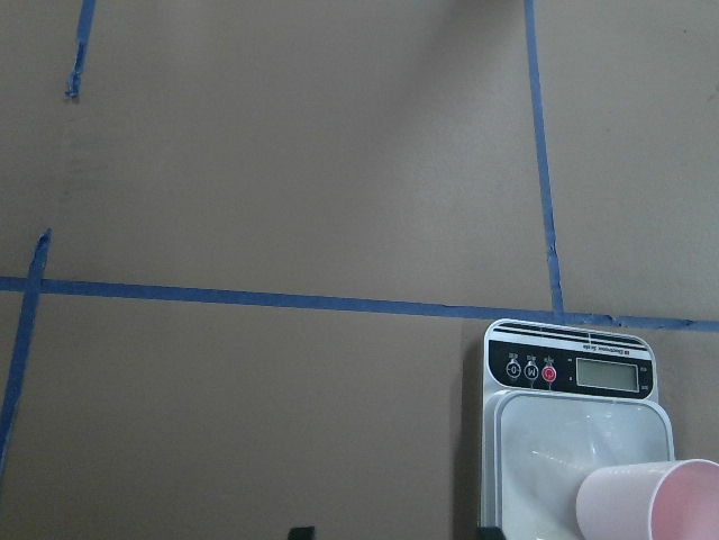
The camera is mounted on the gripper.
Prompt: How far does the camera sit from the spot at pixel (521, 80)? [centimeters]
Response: It's about 49.4 cm away.

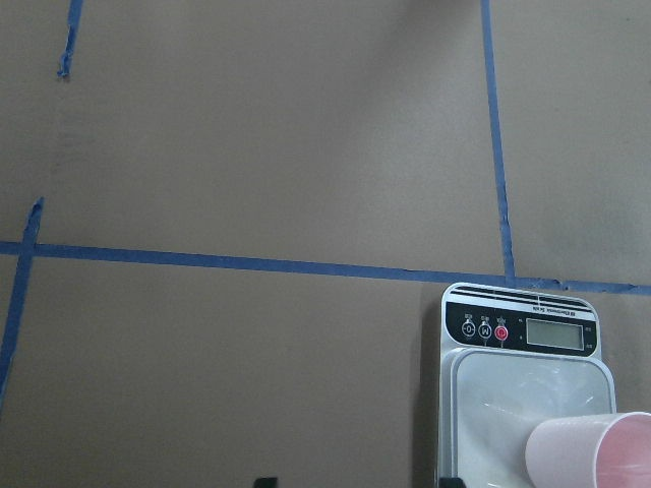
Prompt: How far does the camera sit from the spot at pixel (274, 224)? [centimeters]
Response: It's about 39.7 cm away.

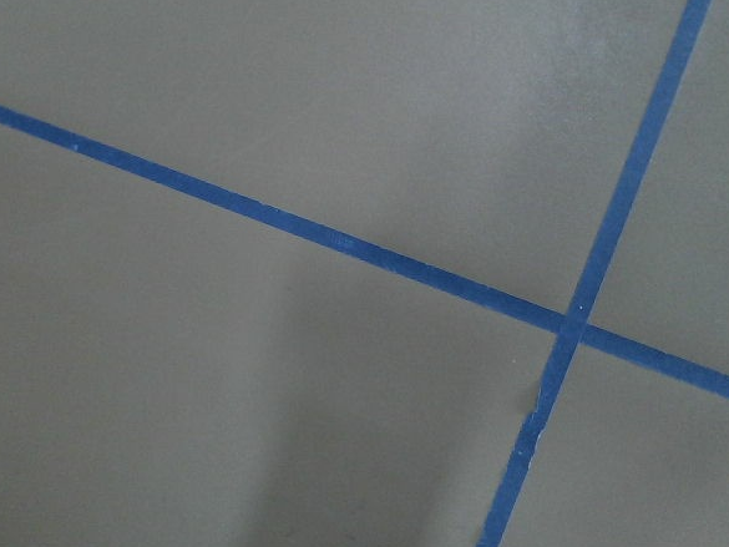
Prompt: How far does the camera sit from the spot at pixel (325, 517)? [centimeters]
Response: It's about 29.5 cm away.

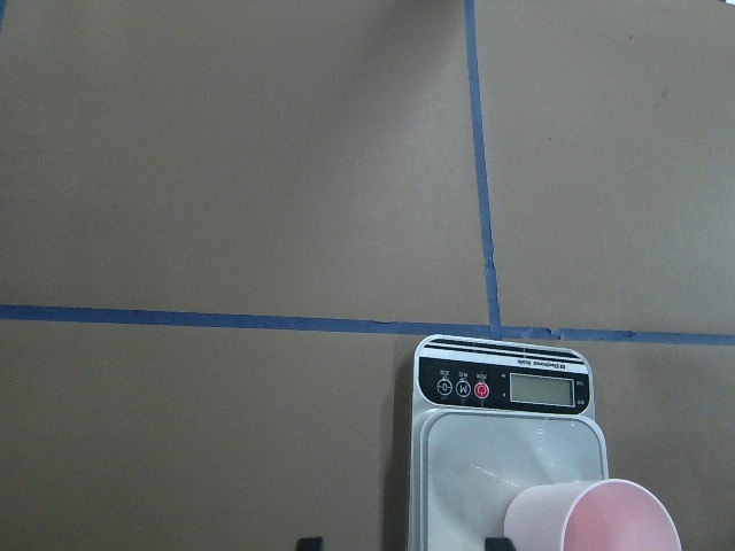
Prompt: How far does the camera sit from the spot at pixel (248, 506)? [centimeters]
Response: It's about 35.7 cm away.

